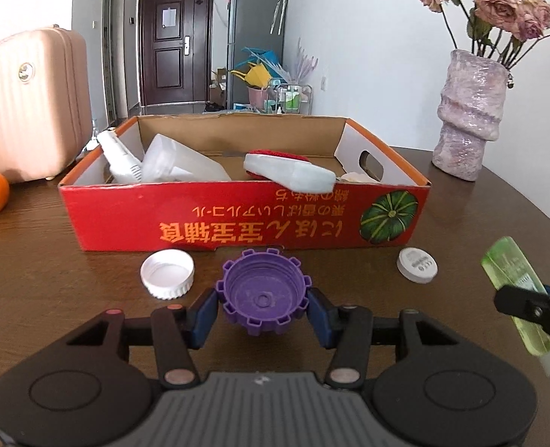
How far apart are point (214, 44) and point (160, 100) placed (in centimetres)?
125.8

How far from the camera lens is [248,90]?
8.302 feet

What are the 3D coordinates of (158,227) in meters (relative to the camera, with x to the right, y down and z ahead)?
(-0.095, 0.003, 0.216)

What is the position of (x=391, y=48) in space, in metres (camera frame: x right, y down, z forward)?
(0.483, -0.711, 0.920)

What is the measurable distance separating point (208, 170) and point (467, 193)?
1.393 feet

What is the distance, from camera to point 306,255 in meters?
0.248

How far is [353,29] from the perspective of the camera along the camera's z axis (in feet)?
3.835

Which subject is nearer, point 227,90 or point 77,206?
point 77,206

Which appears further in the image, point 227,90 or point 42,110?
point 227,90

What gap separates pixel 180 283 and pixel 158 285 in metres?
0.018

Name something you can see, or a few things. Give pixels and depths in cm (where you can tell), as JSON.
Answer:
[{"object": "purple notched cap", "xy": [263, 289], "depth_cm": 15.7}, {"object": "white cap", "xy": [168, 273], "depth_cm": 20.1}, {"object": "small white round lid", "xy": [417, 265], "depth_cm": 23.4}, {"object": "pink suitcase", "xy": [20, 105]}, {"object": "red cardboard box", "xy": [242, 219], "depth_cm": 22.2}]

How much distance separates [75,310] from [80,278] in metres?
0.036

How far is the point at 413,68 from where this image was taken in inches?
32.50

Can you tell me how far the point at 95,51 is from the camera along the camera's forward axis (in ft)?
7.013

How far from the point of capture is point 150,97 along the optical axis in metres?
3.961

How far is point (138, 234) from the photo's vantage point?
0.716 feet

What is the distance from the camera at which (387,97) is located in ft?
3.368

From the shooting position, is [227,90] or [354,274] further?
[227,90]
